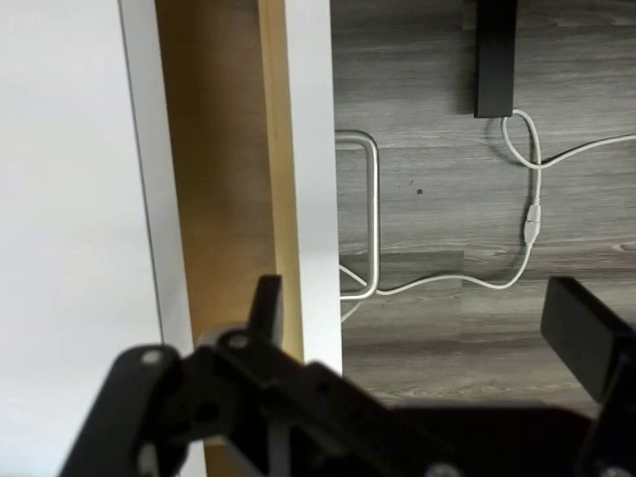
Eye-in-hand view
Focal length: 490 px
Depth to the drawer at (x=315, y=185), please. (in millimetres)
Estimated at 211 millimetres.
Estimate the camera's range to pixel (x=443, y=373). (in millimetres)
About 1165 millimetres.
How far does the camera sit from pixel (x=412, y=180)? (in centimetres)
103.9 centimetres from the camera.
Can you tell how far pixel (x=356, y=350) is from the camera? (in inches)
I'd say 44.9 inches.
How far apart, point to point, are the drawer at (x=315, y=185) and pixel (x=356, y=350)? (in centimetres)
approx 97.7 centimetres
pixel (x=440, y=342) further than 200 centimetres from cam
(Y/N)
N.
